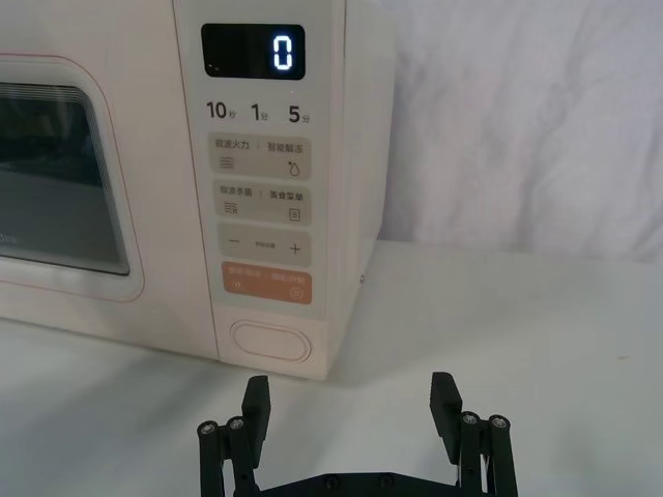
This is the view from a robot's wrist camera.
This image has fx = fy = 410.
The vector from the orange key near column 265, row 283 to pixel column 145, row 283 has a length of 9.1 cm.
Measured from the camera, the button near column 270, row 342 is 27.4 cm away.
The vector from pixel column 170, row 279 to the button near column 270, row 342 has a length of 7.9 cm.
